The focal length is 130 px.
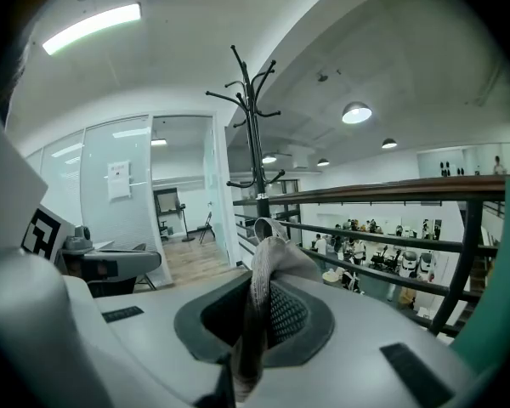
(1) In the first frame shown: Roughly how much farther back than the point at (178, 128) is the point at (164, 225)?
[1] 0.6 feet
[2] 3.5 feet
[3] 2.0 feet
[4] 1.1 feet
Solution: [2] 3.5 feet
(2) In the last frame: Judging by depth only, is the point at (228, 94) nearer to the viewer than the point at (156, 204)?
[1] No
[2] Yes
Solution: [2] Yes
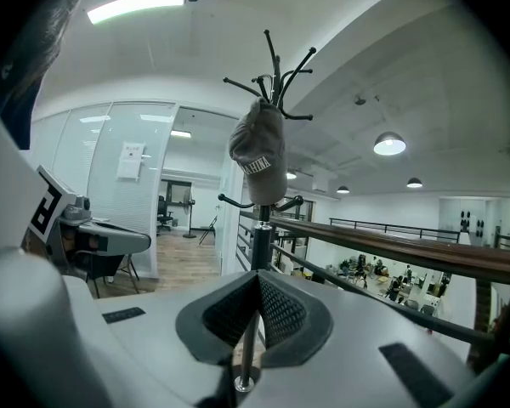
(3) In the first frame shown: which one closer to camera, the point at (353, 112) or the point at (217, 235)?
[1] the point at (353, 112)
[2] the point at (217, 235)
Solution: [1] the point at (353, 112)
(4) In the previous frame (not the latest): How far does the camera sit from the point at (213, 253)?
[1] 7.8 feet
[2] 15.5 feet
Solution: [1] 7.8 feet
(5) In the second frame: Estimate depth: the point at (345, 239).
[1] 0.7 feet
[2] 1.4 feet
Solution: [2] 1.4 feet
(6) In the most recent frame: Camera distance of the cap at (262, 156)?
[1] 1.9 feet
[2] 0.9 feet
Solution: [2] 0.9 feet
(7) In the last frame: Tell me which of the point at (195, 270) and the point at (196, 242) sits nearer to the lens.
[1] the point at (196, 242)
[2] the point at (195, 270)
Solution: [2] the point at (195, 270)
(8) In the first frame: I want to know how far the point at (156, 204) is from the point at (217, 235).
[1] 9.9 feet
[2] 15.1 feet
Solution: [1] 9.9 feet
